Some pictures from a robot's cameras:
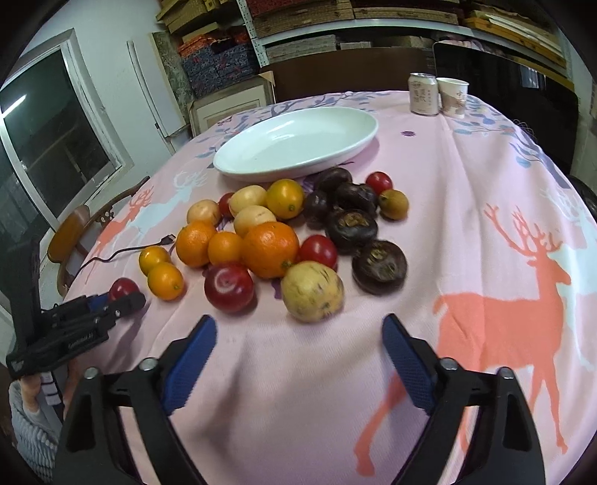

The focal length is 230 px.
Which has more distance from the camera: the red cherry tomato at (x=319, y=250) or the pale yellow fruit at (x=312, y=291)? red cherry tomato
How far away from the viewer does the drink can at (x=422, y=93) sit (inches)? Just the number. 12.9
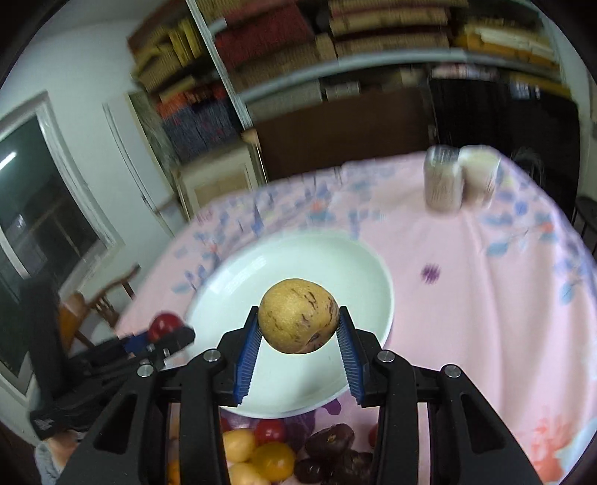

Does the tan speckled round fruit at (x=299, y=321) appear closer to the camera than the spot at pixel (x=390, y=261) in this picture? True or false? True.
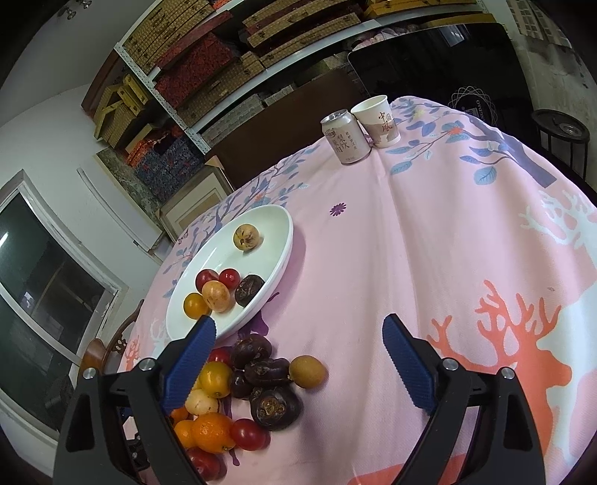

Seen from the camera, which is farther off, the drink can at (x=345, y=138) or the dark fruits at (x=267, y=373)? drink can
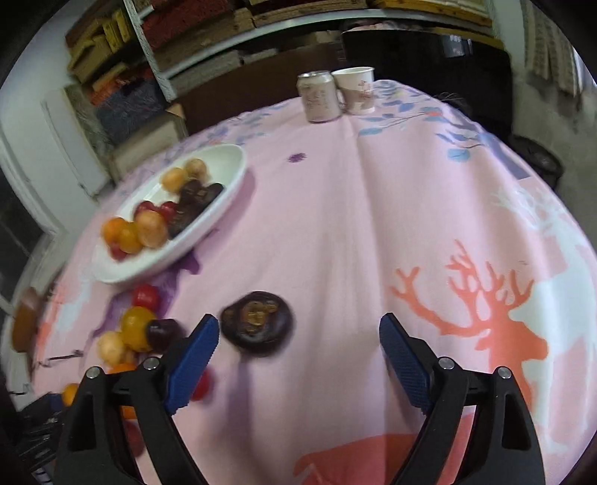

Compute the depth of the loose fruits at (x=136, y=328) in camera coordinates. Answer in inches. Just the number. 5.5
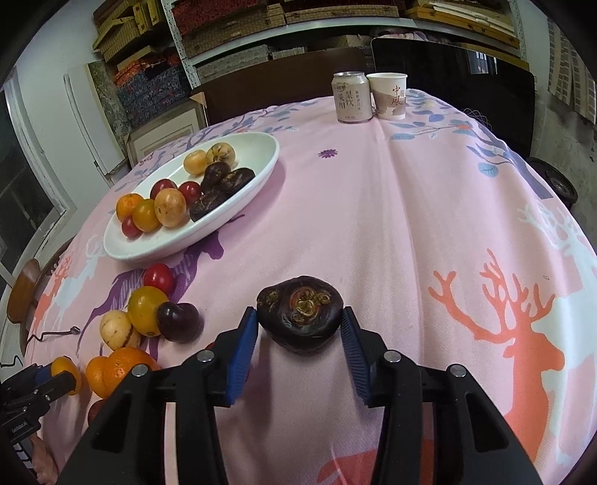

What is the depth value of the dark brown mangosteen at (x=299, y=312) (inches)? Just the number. 4.5
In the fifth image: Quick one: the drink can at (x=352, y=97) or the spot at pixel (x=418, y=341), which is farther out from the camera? drink can at (x=352, y=97)
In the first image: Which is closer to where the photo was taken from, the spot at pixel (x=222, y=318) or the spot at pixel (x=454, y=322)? spot at pixel (x=454, y=322)
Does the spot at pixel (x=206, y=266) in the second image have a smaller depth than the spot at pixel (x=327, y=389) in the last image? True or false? False.
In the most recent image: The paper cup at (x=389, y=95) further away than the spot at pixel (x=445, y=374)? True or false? True.
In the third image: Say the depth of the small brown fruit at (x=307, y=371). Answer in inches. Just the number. 6.3
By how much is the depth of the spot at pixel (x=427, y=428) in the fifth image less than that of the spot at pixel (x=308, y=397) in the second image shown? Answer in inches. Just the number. 4.1
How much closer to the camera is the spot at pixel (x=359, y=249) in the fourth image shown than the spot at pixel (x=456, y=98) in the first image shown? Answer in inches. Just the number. 5.5
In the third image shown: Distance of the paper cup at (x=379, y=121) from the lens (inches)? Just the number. 12.8
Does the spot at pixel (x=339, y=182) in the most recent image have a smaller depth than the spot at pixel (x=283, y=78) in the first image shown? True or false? True.
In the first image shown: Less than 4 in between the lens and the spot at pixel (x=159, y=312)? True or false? False.
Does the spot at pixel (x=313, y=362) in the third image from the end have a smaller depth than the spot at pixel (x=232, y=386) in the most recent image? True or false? False.
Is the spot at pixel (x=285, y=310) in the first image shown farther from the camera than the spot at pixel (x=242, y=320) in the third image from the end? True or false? False.
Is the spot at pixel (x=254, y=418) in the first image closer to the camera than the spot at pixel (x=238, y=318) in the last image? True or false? True.
